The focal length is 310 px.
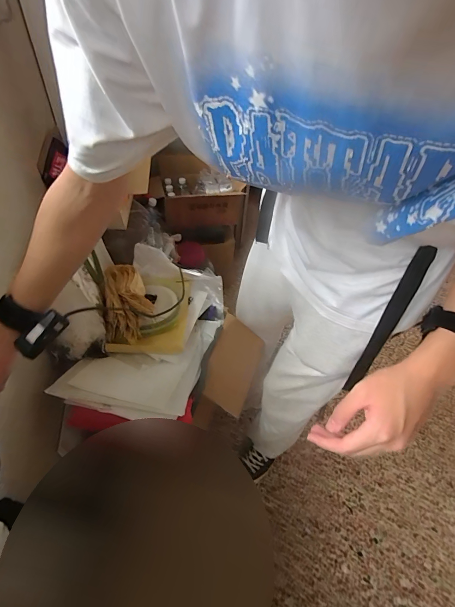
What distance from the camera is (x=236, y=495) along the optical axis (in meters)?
1.083

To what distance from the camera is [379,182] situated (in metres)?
0.249

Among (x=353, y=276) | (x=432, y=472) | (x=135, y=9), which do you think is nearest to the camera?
(x=135, y=9)

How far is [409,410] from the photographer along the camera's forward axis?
333 mm

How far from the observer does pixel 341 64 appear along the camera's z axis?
0.601 ft

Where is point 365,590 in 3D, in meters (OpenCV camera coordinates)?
(0.412, 0.861, 0.943)

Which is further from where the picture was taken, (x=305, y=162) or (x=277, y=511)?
(x=277, y=511)

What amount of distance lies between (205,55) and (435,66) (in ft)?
0.479

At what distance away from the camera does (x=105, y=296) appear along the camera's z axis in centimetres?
87.3

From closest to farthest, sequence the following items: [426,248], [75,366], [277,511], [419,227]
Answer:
[419,227], [426,248], [75,366], [277,511]

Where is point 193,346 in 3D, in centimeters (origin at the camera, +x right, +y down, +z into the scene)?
(-10.7, 13.0, 94.0)

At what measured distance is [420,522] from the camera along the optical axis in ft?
3.527

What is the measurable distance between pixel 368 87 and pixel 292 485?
1.223 metres

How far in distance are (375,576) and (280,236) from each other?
110.1 centimetres

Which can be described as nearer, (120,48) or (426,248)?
(120,48)

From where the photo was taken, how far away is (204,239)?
1.506m

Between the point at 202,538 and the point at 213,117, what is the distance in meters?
1.189

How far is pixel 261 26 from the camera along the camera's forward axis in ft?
0.629

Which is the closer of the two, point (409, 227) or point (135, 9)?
point (135, 9)

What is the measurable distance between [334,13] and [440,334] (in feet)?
1.009

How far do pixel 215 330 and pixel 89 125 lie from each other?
30.77 inches

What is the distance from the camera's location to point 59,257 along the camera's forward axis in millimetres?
417

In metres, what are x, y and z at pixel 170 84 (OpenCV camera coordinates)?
(-0.048, -0.180, 0.253)
